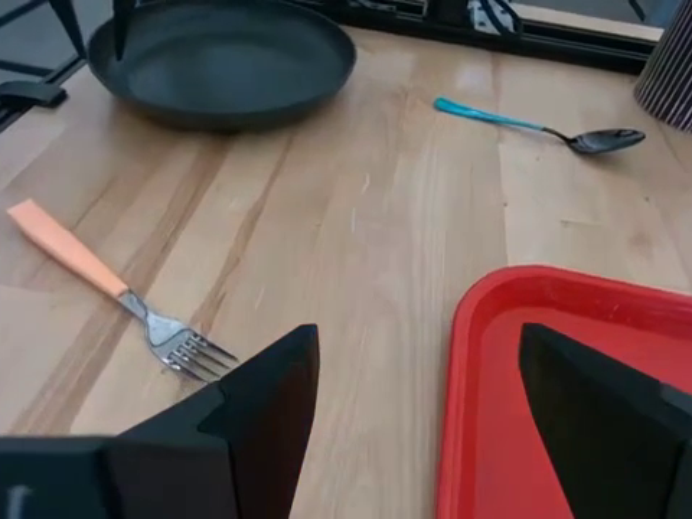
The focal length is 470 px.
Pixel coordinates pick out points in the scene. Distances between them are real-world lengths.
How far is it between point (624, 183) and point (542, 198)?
0.086 metres

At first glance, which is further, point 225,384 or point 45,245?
point 45,245

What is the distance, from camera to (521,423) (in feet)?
0.802

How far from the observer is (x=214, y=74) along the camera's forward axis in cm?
45.0

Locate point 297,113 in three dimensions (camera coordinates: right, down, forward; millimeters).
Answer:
(-39, -121, 389)

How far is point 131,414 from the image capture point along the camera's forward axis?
239 millimetres

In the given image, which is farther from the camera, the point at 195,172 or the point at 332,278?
the point at 195,172

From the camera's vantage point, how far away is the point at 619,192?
1.248 ft

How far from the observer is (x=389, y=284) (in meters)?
0.302

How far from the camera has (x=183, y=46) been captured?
0.470m

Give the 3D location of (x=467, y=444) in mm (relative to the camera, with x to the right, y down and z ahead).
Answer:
(61, 92, 228)

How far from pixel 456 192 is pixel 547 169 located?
9.5 cm

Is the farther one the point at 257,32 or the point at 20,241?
the point at 257,32

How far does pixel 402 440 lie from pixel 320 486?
4.7cm

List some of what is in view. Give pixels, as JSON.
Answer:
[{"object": "tray", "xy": [659, 382]}]

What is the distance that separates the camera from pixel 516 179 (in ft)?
1.254

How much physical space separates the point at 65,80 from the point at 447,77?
365 millimetres

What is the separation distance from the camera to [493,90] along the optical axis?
1.559 feet
